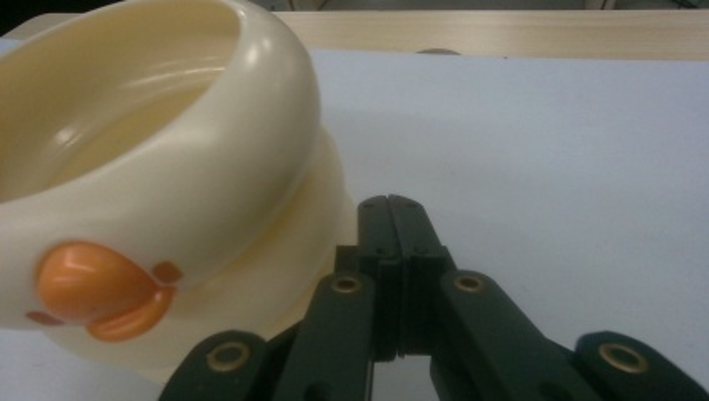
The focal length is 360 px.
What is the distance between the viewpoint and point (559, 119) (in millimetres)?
191

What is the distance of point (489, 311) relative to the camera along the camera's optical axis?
6.3cm

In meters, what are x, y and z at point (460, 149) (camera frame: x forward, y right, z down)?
(0.189, 0.056, -0.026)

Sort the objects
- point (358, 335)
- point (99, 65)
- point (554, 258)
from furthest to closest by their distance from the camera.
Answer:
point (554, 258), point (99, 65), point (358, 335)

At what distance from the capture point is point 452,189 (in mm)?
175

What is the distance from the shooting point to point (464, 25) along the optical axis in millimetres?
296

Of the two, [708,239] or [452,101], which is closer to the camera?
[708,239]

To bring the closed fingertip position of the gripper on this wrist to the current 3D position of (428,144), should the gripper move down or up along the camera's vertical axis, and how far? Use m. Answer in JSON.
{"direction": "up", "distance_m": 0.036}

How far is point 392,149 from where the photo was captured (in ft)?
0.648

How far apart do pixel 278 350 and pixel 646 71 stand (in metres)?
0.246

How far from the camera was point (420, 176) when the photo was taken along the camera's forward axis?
183 millimetres

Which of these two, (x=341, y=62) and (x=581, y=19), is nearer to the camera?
(x=341, y=62)

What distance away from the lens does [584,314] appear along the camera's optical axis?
13.2cm

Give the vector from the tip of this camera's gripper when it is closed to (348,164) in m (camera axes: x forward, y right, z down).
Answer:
(0.083, -0.012, -0.026)

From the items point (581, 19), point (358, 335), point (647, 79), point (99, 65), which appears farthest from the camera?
point (581, 19)

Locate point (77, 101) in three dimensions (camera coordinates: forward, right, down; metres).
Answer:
(0.122, -0.094, -0.034)

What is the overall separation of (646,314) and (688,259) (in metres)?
0.031

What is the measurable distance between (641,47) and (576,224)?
18.4 centimetres

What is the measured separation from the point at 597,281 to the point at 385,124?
0.421 feet

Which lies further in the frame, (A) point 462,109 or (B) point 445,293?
(A) point 462,109

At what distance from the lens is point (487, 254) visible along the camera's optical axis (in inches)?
5.98

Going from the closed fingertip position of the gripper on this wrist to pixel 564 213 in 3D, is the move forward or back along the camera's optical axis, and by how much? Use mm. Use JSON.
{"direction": "forward", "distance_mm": 45}

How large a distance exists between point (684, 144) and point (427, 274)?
0.563ft

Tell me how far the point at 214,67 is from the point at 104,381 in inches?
5.11

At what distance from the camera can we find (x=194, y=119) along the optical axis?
62mm

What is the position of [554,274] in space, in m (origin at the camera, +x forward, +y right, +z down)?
(0.142, 0.079, 0.029)

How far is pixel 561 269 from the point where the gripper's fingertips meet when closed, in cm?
8.2
